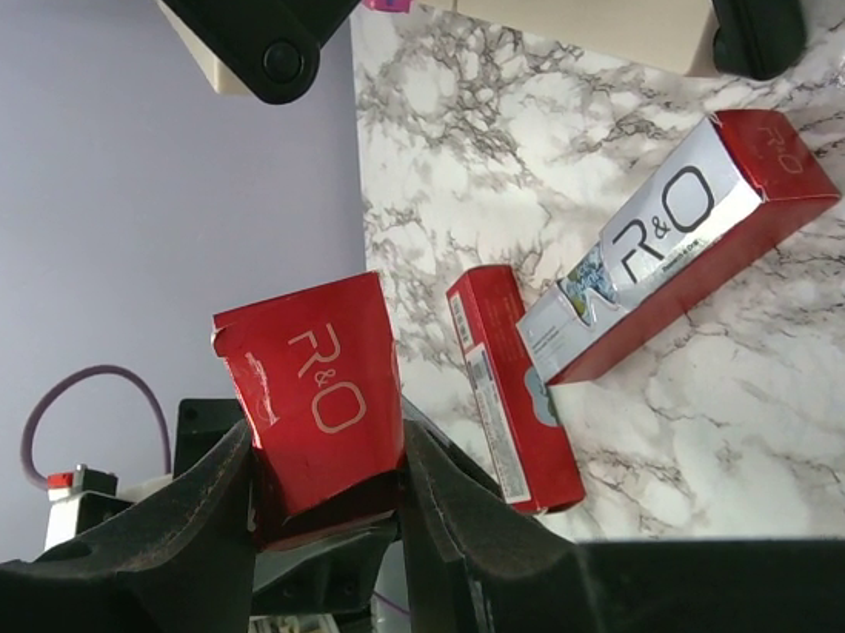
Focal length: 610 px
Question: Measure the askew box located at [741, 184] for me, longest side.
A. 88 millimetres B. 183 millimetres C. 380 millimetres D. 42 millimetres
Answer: B. 183 millimetres

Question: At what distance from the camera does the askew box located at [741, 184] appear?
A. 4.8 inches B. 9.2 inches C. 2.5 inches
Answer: B. 9.2 inches

